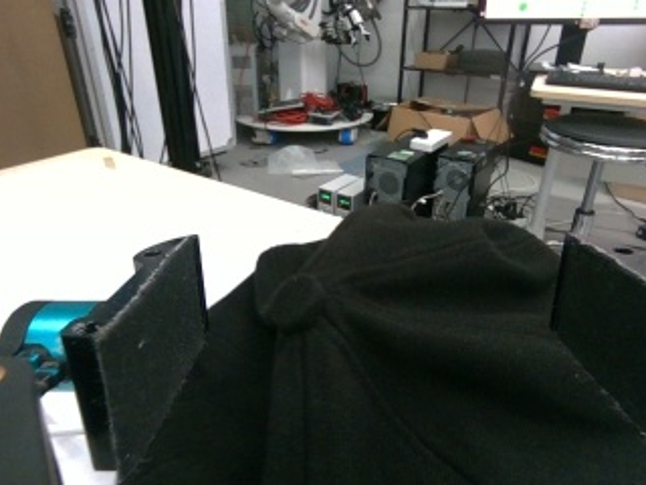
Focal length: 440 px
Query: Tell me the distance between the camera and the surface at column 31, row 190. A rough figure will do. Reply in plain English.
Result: In camera coordinates, the surface at column 31, row 190 has a depth of 0.5 m.
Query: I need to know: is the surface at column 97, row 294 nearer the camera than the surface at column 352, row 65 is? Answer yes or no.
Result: Yes.
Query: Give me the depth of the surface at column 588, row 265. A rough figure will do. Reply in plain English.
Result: The image puts the surface at column 588, row 265 at a depth of 0.1 m.
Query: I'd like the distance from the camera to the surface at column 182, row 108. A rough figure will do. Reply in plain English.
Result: The camera is separated from the surface at column 182, row 108 by 1.4 m.
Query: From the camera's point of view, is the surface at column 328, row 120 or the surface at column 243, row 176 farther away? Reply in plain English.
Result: In this photo, of the surface at column 243, row 176 and the surface at column 328, row 120, the more distant one is the surface at column 328, row 120.
